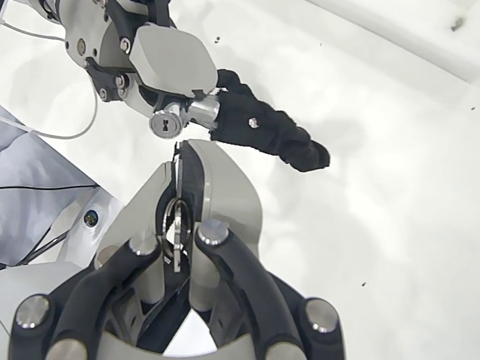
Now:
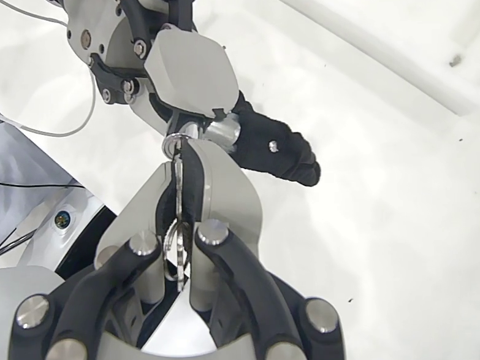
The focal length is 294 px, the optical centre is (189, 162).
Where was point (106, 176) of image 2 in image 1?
[123, 174]
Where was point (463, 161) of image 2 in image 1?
[478, 131]
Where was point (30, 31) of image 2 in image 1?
[42, 44]
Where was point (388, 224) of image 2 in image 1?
[399, 203]
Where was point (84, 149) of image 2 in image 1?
[98, 149]
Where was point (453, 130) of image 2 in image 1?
[465, 98]
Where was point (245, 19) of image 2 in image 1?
[237, 8]
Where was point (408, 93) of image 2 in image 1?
[411, 64]
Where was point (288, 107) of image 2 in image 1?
[286, 91]
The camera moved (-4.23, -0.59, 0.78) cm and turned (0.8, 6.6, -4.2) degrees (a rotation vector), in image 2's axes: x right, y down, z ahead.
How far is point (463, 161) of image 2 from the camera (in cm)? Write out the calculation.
Same point in image 1: (478, 131)
Lens distortion: too large to triangulate
Depth ≈ 32.0 cm
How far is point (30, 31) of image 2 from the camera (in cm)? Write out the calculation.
Same point in image 1: (42, 44)
Lens distortion: small
With the camera's turn undone = (42, 44) rotated by (-0.8, -6.6, 4.2) degrees = (8, 29)
Disparity in x = 8 - 30 = -22 px
Pixels from centre = 8 - 189 = -181 px
Depth = (focal length · move right - pixels from centre · move ahead) / disparity = (294 · (-4.23) - (-181) · 0.78) / (-22) = (-1243.62 - (-141.18)) / (-22) = -1102.44 / (-22) = 50.1 cm
